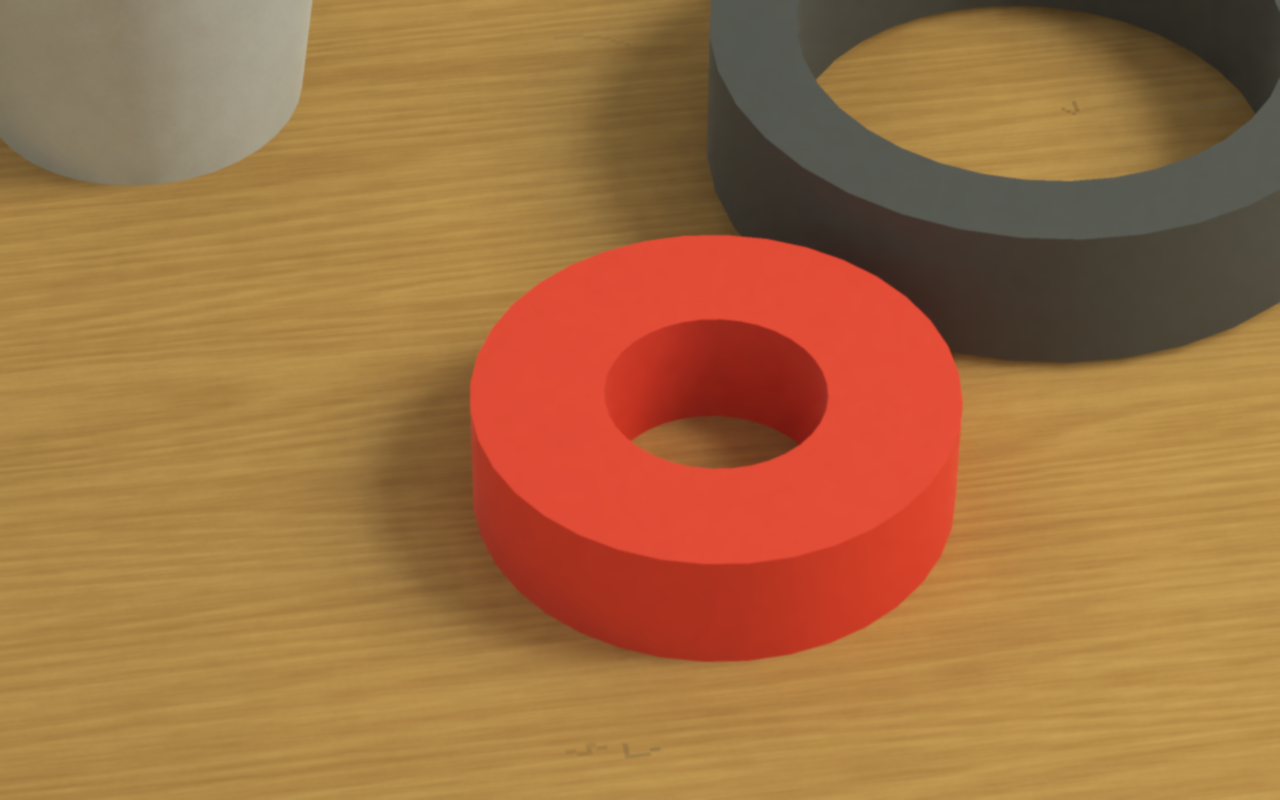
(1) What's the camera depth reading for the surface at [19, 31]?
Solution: 64.0 centimeters
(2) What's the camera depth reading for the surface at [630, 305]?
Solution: 61.1 centimeters
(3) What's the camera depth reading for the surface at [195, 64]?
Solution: 64.5 centimeters
